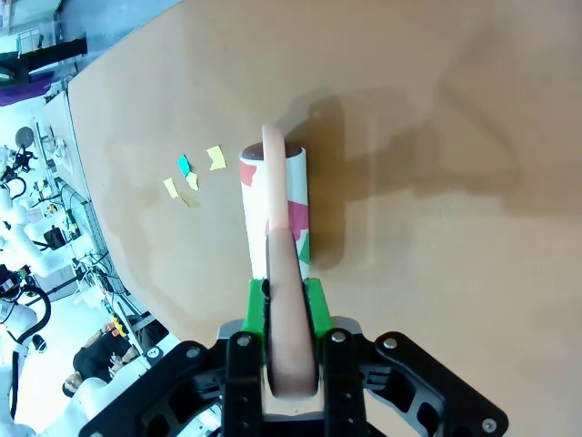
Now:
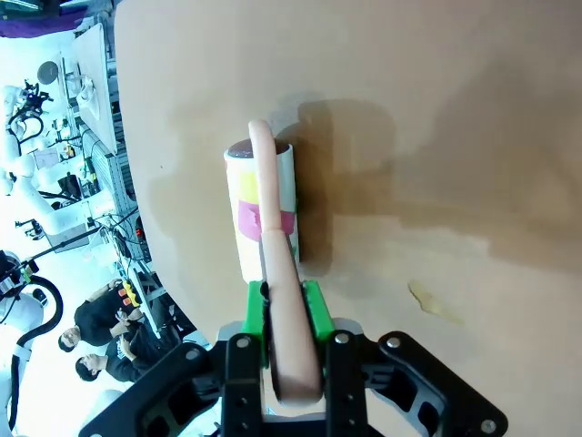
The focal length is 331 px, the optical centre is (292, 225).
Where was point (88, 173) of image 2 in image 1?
[70, 224]
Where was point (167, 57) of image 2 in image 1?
[97, 116]
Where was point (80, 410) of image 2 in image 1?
out of view
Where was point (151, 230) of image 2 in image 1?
[109, 238]
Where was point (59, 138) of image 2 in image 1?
[41, 198]
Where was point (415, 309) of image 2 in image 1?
[185, 206]
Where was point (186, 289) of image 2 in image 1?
[133, 273]
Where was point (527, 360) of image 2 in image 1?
[219, 209]
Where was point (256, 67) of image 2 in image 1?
[125, 115]
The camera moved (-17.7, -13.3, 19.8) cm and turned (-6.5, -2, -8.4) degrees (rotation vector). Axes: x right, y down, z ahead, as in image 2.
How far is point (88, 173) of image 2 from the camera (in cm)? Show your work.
Same point in image 1: (70, 224)
Lens distortion: too large to triangulate
Depth by eye ≈ 185.4 cm
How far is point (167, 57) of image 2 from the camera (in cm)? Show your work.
Same point in image 1: (97, 116)
Lens distortion: too large to triangulate
Depth by eye ≈ 31.2 cm
